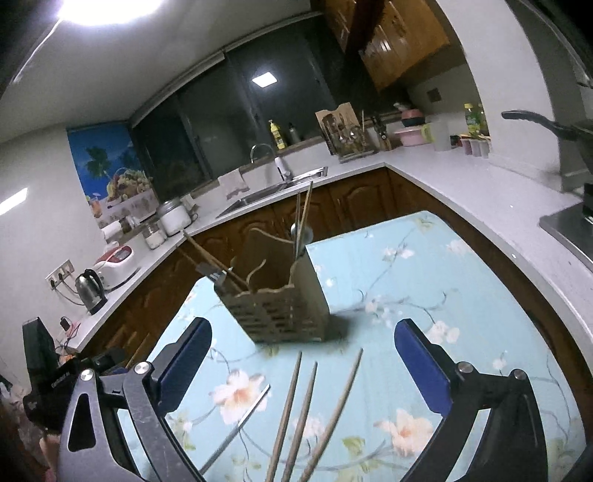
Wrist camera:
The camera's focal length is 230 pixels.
**Question:** Of the two, the wooden slatted utensil holder at (282, 307) and the spot at pixel (465, 115), which is closest to the camera?
**Answer:** wooden slatted utensil holder at (282, 307)

**Question:** If I'm looking through this camera, how far away is the dish rack at (345, 135), in inches? Leave out the unit.
**Answer:** 55.1

**Question:** What distance is the thin metal utensil handle at (237, 430) from the camera at, in inches? Leave out the unit.
**Answer:** 9.4

**Question:** Distance of the spot at pixel (457, 318) from the lens, in inches? Leave out the unit.
**Answer:** 10.4

**Question:** Depth of the spot at pixel (258, 276) from the viewer, in inches? Leave out the unit.
**Answer:** 13.2

**Question:** Depth to the spot at pixel (226, 134), please. Report lengths in inches. Leave out the unit.
**Answer:** 71.7

